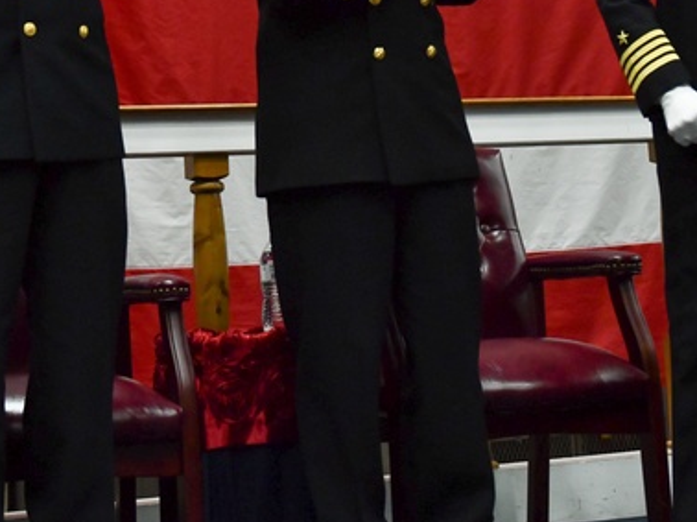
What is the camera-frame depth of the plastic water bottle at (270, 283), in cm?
354.3
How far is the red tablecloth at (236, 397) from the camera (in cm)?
313.1
